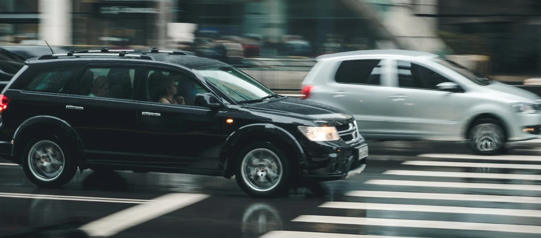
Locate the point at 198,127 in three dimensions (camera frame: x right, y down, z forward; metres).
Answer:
(-0.76, 0.09, 8.48)

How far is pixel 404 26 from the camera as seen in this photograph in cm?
2264

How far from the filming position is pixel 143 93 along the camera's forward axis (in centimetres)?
878

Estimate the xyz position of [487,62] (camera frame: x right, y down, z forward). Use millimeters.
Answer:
(5520, -1447, 20484)

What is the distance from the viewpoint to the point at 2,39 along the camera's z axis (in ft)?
94.1

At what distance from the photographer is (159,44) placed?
2569 centimetres

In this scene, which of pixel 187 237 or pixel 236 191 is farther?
pixel 236 191

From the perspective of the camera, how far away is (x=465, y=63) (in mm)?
20375

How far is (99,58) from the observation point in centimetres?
911

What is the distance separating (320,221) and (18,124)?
3954mm

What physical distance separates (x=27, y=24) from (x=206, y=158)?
2206 centimetres

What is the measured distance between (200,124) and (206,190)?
862mm

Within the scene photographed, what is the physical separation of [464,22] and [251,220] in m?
15.2

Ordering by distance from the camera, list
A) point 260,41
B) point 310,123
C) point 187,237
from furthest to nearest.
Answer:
point 260,41
point 310,123
point 187,237

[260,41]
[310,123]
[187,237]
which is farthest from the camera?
[260,41]

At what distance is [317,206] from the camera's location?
26.0 feet

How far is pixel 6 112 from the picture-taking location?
9.23 metres

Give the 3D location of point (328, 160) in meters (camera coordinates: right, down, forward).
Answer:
(0.59, 0.42, 8.17)

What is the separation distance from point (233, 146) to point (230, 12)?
16536 mm

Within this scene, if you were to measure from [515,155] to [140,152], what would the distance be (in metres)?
5.88

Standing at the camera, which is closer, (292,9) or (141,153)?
(141,153)

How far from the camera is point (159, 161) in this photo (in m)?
8.66

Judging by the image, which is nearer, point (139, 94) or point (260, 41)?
point (139, 94)
